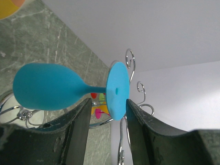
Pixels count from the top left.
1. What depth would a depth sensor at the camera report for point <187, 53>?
roughly 79.9 cm
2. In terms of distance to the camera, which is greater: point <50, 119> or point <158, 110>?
point <158, 110>
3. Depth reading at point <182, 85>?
roughly 92.3 cm
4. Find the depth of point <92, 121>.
roughly 75.2 cm
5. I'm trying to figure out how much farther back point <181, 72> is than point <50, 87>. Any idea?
roughly 75.8 cm
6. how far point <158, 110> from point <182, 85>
roughly 23.8 cm
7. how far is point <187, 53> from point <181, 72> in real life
roughly 18.7 cm
